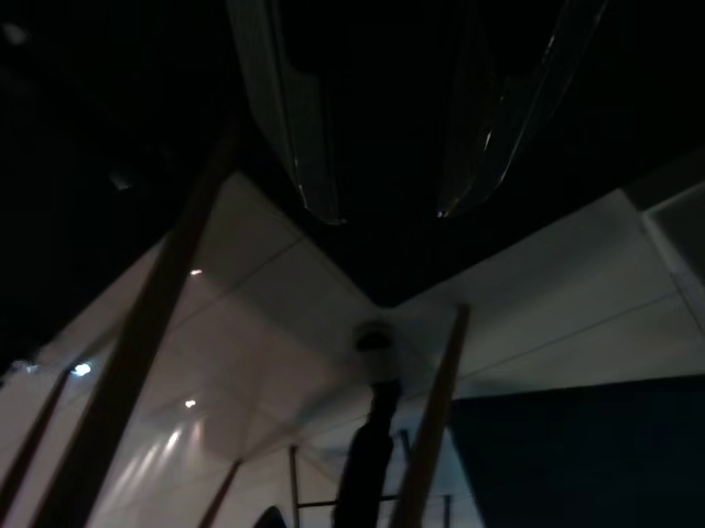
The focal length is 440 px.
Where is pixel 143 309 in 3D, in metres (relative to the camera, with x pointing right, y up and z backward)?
(-0.249, -0.048, -0.523)

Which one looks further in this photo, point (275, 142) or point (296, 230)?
point (296, 230)

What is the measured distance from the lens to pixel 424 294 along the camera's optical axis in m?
0.945

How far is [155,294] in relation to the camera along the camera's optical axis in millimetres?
541

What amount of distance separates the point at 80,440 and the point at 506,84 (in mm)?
472

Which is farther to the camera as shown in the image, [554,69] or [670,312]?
[670,312]

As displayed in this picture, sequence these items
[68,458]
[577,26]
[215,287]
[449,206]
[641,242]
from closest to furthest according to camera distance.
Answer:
[577,26] < [449,206] < [68,458] < [641,242] < [215,287]

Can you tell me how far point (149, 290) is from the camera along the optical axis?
0.544 m

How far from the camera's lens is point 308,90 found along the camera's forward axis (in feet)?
0.223

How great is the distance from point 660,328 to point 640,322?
48 mm

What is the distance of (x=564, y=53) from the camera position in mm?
63

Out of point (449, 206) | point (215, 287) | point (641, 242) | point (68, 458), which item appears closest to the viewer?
point (449, 206)

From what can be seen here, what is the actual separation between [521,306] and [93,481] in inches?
31.92

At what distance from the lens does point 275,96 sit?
69mm

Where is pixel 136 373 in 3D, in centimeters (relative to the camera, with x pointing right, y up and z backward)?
(-23.5, -11.3, -47.4)

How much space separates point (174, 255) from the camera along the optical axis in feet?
1.927

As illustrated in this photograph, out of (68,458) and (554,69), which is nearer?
(554,69)

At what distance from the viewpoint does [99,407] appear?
43.2cm

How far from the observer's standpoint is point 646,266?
33.77 inches

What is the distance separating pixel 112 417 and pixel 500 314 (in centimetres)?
76.3

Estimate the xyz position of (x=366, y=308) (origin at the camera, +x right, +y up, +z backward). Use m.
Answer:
(0.030, -0.088, -0.992)

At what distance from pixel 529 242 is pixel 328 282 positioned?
0.415 meters

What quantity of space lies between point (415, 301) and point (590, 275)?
13.94 inches
